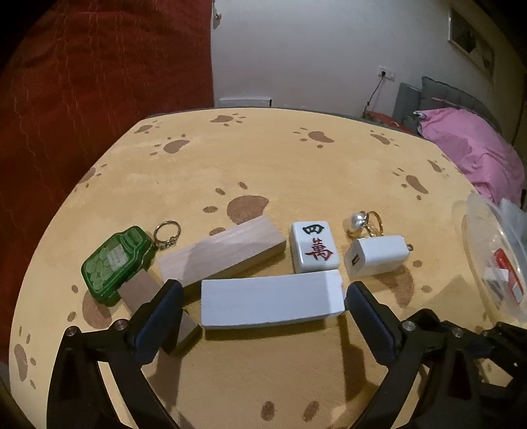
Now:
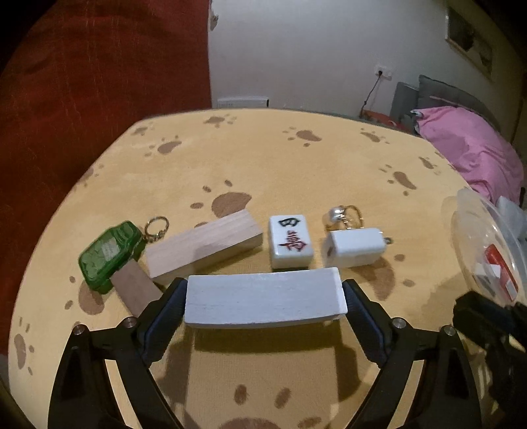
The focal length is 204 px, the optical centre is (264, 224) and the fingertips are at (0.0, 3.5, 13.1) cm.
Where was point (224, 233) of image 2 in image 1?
[244, 241]
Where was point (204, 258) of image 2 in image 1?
[227, 268]
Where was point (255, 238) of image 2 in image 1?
[278, 246]
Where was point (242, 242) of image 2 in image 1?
[265, 251]
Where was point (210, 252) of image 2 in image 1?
[233, 263]
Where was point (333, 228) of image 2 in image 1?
[356, 235]
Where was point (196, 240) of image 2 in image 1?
[215, 248]
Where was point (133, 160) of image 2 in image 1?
[138, 160]
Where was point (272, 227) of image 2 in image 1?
[296, 234]
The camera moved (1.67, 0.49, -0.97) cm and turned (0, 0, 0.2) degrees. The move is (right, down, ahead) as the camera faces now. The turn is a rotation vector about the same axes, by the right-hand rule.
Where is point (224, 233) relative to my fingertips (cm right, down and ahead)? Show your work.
In image 1: (244, 241)
Lens distortion: small
With the camera's turn undone = (244, 241) rotated by (0, 0, -0.2) degrees = (244, 241)
Disparity in x = 244 - 224 = 20 px
Pixels from centre = 244 - 264 = -20 px
Depth = (focal length · move right - pixels from centre · move ahead) / disparity = (204 · 1.67 - (-20) · (-0.97)) / 20 = (340.68 - 19.4) / 20 = 321.28 / 20 = 16.1 cm
Right of the camera = (x - centre x) · depth / focal length = (224 - 264) · 16.1 / 204 = -3.2 cm
Down from the camera = (y - centre y) · depth / focal length = (233 - 224) · 16.1 / 204 = 0.7 cm
Offset = (right, down, depth) - fingertips = (-3.2, 0.7, 16.1) - (0.0, 3.5, 13.1) = (-3.2, -2.8, 3.0) cm
Would the fingertips close on that exact spot? no
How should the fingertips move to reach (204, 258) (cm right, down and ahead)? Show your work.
In image 1: (227, 268)
Lens distortion: too large to triangulate
Depth ≈ 13.8 cm
Right of the camera ≈ -4.2 cm
Down from the camera ≈ 2.4 cm
Offset = (right, down, depth) - fingertips = (-4.2, 2.4, 13.8) - (0.0, 3.5, 13.1) = (-4.2, -1.1, 0.7) cm
Would the fingertips close on that exact spot? maybe
